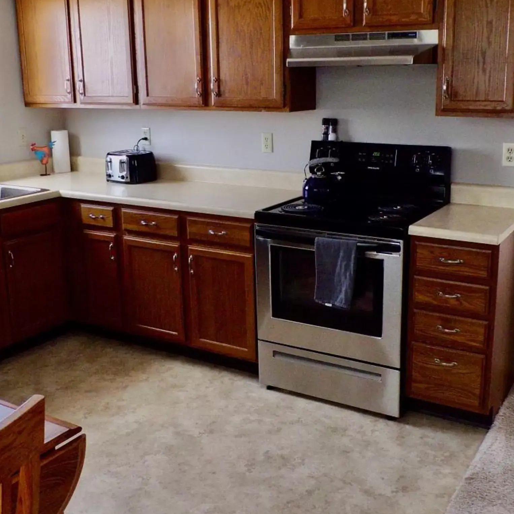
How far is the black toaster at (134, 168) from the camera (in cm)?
401.6
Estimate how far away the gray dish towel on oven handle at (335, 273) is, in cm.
291.6
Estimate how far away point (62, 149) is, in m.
4.48
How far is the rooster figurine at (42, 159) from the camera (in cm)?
440.6
